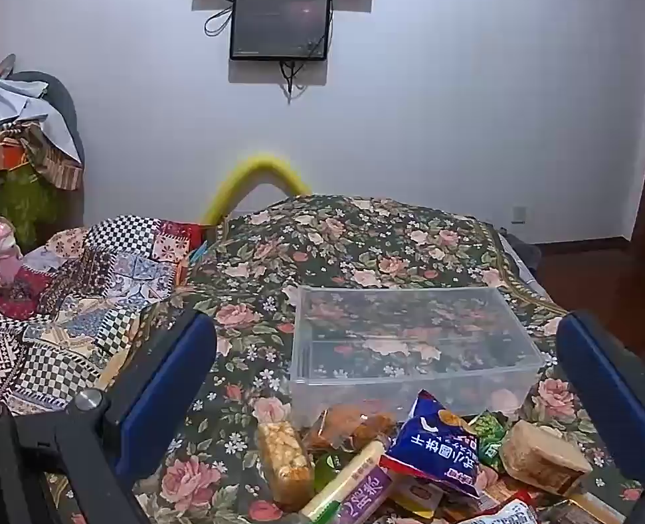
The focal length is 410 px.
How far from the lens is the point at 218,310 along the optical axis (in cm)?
57.2

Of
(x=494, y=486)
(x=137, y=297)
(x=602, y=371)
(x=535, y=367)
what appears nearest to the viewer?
(x=602, y=371)

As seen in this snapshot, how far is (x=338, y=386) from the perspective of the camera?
1.197 ft

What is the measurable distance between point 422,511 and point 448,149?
1709mm

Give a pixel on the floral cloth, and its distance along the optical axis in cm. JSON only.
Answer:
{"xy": [346, 238], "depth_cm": 88.0}

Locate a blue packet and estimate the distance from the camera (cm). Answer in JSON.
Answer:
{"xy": [438, 443], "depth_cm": 30.2}

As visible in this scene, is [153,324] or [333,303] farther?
[153,324]

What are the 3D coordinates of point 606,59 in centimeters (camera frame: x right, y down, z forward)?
(147.0, -102.7, 155.9)

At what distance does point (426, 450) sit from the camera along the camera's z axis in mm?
295

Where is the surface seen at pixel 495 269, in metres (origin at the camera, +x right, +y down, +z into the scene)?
(0.359, 0.024, 0.801)

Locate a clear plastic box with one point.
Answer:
(412,345)

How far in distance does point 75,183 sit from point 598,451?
186.1 cm

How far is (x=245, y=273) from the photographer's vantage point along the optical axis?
0.78 meters

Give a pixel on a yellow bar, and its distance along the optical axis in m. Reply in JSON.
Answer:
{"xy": [283, 454], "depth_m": 0.323}

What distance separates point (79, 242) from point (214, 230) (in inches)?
18.35

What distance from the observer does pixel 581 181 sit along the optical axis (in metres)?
1.89

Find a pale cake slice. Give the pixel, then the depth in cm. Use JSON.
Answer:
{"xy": [542, 454], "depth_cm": 27.8}

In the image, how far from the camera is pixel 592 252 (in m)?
2.08

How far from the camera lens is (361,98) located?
1622mm

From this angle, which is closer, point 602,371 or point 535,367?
point 602,371

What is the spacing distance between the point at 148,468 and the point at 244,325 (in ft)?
1.54

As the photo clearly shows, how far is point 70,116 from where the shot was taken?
147.5 cm
